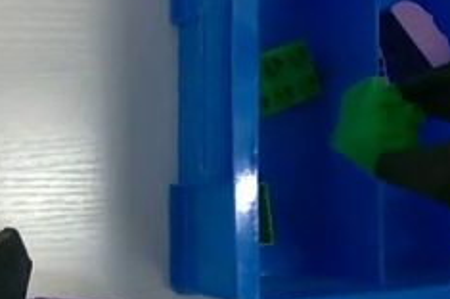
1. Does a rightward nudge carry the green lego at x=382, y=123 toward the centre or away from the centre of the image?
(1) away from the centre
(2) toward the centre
(1)
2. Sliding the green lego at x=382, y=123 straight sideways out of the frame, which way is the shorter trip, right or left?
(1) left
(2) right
(2)
